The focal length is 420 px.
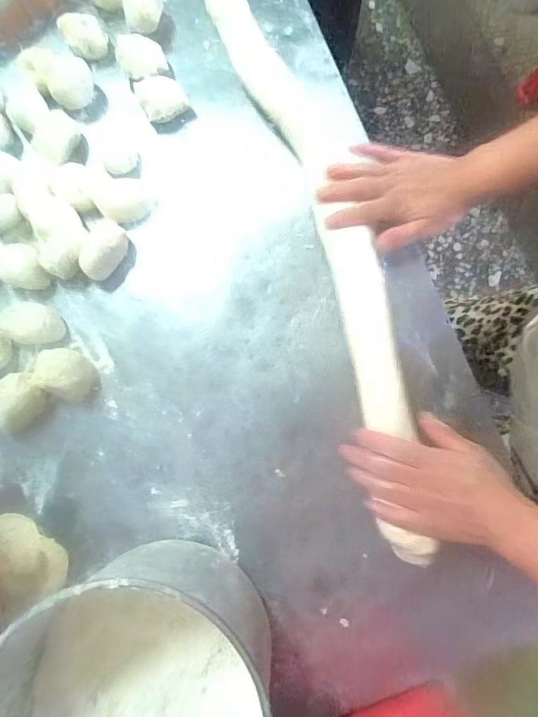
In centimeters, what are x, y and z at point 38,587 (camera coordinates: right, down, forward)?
(-22.5, 22.4, 41.9)

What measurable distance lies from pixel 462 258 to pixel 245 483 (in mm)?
1155

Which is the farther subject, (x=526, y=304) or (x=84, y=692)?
(x=526, y=304)

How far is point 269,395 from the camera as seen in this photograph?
453 millimetres

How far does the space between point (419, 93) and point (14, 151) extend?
1415 millimetres

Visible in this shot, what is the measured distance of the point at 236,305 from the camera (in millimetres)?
474

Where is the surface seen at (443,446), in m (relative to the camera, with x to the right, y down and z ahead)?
(0.168, 0.084, 0.396)

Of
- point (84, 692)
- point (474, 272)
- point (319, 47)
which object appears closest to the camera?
point (84, 692)

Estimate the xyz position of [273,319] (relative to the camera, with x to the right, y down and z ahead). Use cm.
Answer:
(0.6, -4.4, 46.9)

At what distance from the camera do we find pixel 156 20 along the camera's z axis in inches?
21.23

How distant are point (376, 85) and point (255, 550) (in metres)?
1.580

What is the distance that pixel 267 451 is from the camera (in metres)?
0.446

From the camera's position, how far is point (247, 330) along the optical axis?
18.47 inches

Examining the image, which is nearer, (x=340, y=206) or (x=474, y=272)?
(x=340, y=206)

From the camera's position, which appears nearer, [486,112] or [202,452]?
[202,452]

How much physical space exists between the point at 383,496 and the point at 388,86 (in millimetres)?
1539

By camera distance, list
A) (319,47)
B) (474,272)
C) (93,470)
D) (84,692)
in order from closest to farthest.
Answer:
(84,692)
(93,470)
(319,47)
(474,272)

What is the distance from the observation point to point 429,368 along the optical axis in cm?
45.6

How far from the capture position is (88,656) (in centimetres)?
37.7

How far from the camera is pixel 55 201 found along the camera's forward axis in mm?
479

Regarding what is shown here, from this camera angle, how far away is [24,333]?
0.454 m

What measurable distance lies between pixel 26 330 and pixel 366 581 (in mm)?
442

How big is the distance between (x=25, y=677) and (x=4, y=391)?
253 millimetres
